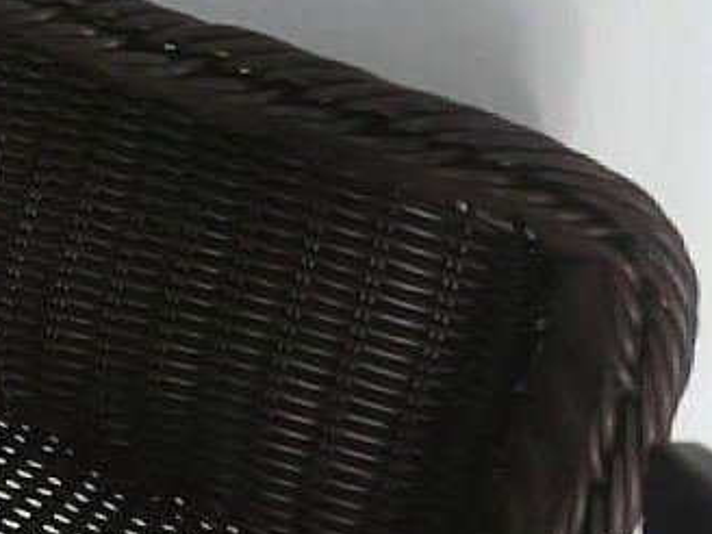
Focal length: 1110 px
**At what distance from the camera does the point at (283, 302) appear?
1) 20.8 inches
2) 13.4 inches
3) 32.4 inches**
2

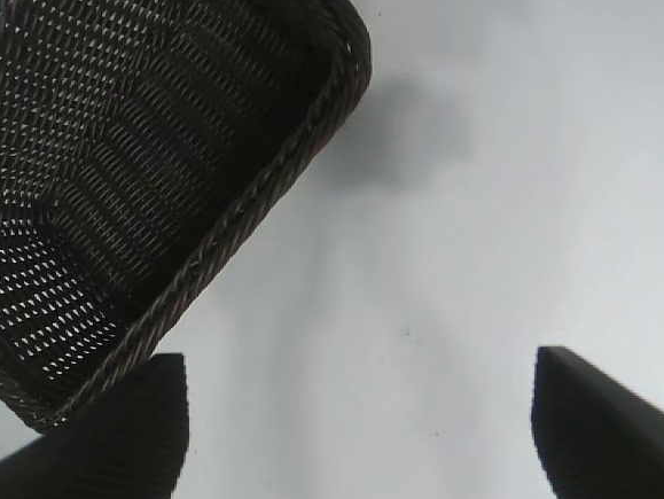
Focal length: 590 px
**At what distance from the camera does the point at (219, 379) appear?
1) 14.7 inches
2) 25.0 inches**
1

